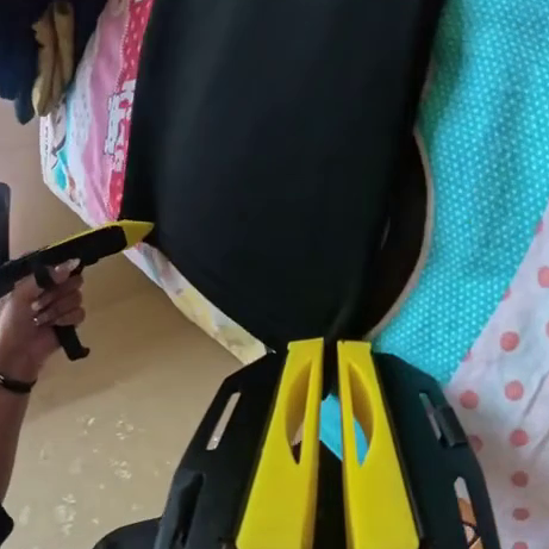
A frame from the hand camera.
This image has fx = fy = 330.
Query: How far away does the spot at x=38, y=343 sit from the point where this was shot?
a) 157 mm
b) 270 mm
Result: b
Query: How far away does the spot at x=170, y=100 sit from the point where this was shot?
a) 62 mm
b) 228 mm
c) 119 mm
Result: b
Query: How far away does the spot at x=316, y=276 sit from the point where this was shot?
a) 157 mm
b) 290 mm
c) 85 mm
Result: a
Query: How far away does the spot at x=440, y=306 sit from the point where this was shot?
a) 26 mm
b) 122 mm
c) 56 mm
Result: b
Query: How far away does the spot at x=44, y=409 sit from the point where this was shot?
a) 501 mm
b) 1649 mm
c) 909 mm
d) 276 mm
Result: c
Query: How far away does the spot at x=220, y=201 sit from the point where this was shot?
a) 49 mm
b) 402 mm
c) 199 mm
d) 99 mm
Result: c
